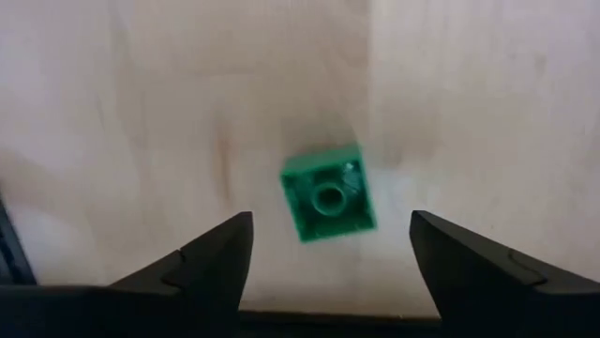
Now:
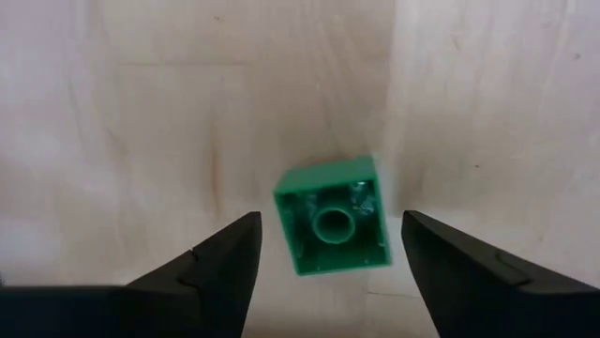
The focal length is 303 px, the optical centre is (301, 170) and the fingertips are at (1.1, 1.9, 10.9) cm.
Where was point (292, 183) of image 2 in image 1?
[292, 168]
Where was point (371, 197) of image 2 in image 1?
[358, 175]
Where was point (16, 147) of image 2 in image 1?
[45, 153]
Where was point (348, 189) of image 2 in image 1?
[338, 170]
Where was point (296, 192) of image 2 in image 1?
[296, 174]
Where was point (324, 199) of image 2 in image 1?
[320, 179]
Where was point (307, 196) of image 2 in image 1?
[305, 177]
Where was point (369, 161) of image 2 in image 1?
[356, 145]
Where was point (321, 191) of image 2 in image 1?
[317, 172]
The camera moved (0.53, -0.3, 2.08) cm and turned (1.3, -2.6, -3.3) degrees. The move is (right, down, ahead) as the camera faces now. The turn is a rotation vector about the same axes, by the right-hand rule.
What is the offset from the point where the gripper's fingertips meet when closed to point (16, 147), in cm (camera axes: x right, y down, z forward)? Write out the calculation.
Match in image 1: (45, 153)
Lens distortion: small
With the camera's turn undone = (45, 153) rotated by (-1.3, 2.6, 3.3) degrees = (69, 147)
Parallax in x = 69 - 16 = 53 px
Pixels from centre = 69 - 301 = -232 px
Depth = (focal length · move right - pixels from centre · move ahead) / parallax = (303 · 0.53 - (-232) · 2.08) / 53 = (160.59 - (-482.56)) / 53 = 643.15 / 53 = 12.1 cm
Right of the camera = (x - centre x) · depth / focal length = (16 - 301) · 12.1 / 303 = -11.4 cm
Down from the camera = (y - centre y) · depth / focal length = (147 - 170) · 12.1 / 303 = -0.9 cm
From the fingertips = (right, down, depth) - fingertips = (-11.4, -0.9, 12.1) - (1.1, 1.9, 10.9) = (-12.5, -2.8, 1.2) cm
Between the fingers? no
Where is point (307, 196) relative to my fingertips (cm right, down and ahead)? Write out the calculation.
Match in image 1: (305, 177)
Lens distortion: small, but the parallax is too slight for a reliable depth
Depth ≈ 9.4 cm
Right of the camera = (x - centre x) · depth / focal length = (307 - 301) · 9.4 / 303 = 0.2 cm
Down from the camera = (y - centre y) · depth / focal length = (196 - 170) · 9.4 / 303 = 0.8 cm
From the fingertips = (right, down, depth) - fingertips = (0.2, 0.8, 9.4) - (1.1, 1.9, 10.9) = (-0.9, -1.1, -1.5) cm
Between the fingers? maybe
